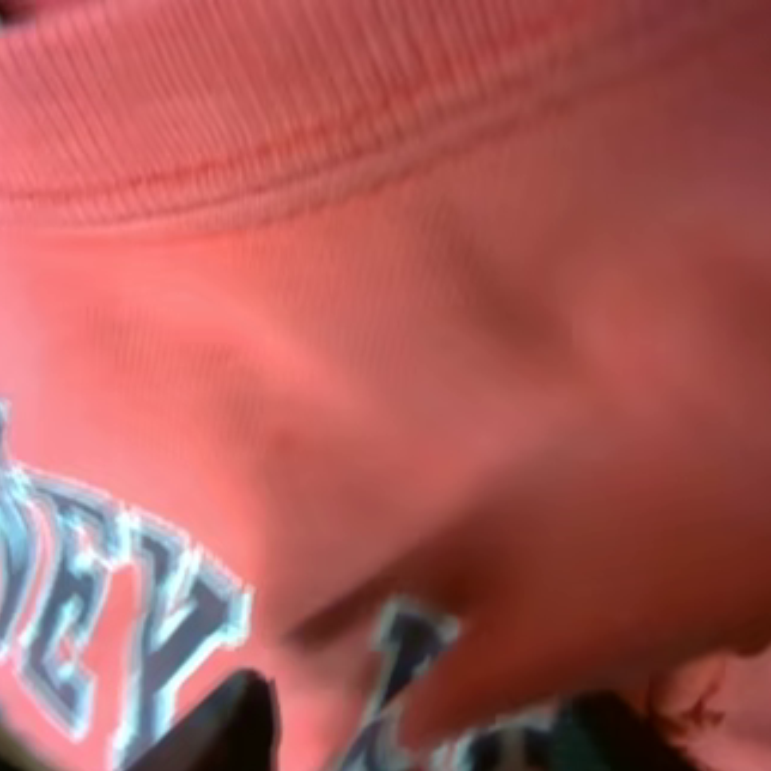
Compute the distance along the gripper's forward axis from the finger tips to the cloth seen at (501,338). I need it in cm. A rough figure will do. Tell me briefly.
The cloth: 2 cm.

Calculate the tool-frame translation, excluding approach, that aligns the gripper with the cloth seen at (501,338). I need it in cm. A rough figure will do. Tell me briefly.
You'd move 1 cm to the right and 4 cm up.

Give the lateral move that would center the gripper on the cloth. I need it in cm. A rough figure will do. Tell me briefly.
Estimate: 1 cm to the right.

